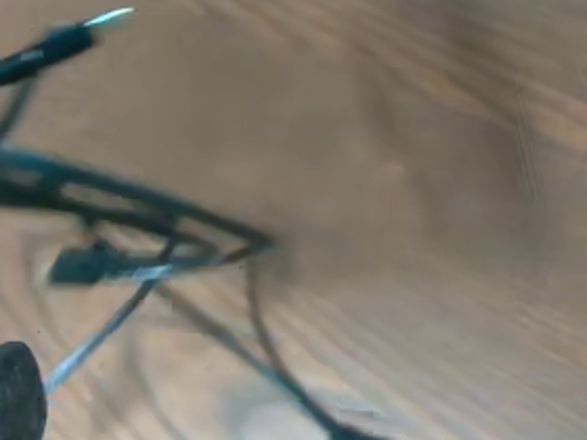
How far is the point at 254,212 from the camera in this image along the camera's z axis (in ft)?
1.471

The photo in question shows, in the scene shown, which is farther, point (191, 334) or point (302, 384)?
point (191, 334)

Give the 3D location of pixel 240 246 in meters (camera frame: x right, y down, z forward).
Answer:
(-0.033, 0.016, 0.443)

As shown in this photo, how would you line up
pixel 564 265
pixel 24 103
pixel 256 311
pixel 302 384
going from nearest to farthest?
pixel 564 265 < pixel 302 384 < pixel 256 311 < pixel 24 103

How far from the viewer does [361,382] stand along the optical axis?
37.8 cm

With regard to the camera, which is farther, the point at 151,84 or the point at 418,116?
the point at 151,84

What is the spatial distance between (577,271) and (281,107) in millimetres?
227

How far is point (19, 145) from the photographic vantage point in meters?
0.559

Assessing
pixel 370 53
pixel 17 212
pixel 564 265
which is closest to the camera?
pixel 564 265

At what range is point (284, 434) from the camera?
0.384 m

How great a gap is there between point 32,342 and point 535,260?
1.073 ft

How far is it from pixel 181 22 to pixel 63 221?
0.593ft

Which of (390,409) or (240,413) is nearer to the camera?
(390,409)

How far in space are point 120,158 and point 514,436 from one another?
1.090ft

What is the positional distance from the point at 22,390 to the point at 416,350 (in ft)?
0.984

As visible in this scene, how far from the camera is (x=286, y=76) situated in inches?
19.13

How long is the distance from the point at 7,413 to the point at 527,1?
0.430 metres

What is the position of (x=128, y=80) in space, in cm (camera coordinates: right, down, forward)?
(-12.8, -11.0, 54.4)

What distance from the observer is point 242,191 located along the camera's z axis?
46.0 cm

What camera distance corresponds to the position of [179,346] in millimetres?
430

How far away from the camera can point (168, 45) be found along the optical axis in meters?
0.544

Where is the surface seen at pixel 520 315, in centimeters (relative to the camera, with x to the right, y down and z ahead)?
(12.2, 5.1, 35.8)

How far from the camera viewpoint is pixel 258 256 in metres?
0.434
